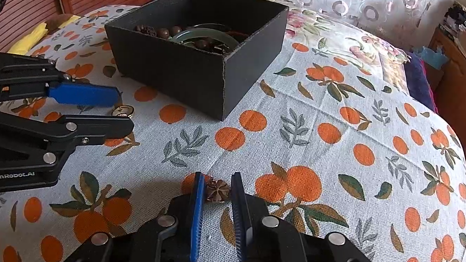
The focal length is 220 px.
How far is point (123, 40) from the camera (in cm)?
15.7
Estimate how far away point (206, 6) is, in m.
0.231
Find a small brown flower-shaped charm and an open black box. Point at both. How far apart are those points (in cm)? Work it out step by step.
Small brown flower-shaped charm: at (219, 191), depth ≈ 12.4 cm
Open black box: at (177, 72), depth ≈ 14.8 cm
Gap across the image ≈ 8.2 cm
Depth gap = 14.8 - 12.4 = 2.4 cm
Straight-line distance = sqrt(gap across the image^2 + depth gap^2) = sqrt(8.2^2 + 2.4^2) = 8.5 cm
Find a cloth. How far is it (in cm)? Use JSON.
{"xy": [324, 136], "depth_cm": 15.4}
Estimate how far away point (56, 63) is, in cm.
22.7
